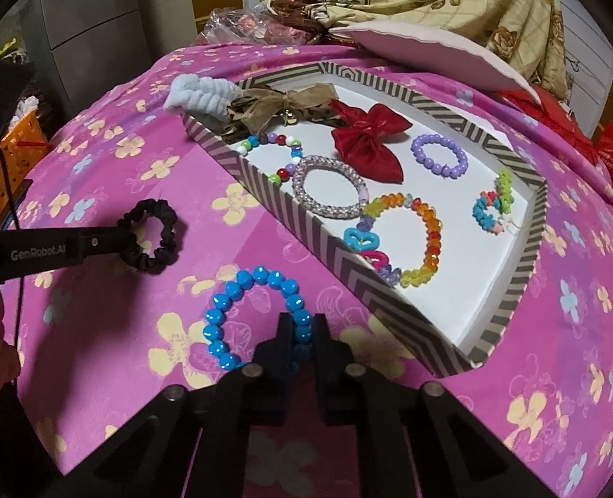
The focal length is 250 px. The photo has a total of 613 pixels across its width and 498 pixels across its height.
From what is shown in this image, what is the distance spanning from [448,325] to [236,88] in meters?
0.280

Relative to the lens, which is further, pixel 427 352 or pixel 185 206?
pixel 185 206

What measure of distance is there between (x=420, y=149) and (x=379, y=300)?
16.8cm

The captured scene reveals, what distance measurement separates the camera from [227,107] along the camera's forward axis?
20.9cm

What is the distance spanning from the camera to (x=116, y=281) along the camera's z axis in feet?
0.469

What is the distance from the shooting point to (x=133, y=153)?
0.237 m

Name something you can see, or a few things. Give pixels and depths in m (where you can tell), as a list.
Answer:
- orange-yellow bracelet [424,238]
- purple bead bracelet [439,155]
- red bow [362,139]: 0.197 m
- striped box [350,271]: 0.123 m
- pale blue fluffy band [201,93]
- silver bangle [329,184]

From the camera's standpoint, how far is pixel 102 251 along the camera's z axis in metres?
0.129

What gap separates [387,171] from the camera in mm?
186

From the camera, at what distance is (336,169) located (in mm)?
199

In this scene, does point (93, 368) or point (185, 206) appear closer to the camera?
point (93, 368)

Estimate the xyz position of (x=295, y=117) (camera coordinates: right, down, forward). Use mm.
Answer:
(-10, -138, 239)

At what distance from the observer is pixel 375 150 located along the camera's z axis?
193mm

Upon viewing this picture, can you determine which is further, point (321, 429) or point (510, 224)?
point (510, 224)

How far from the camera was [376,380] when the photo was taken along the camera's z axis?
0.070 metres

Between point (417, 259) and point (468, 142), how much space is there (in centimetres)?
17.9

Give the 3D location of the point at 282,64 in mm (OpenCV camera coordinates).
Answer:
(-43, -354, 390)

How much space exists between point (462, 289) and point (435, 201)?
0.076m
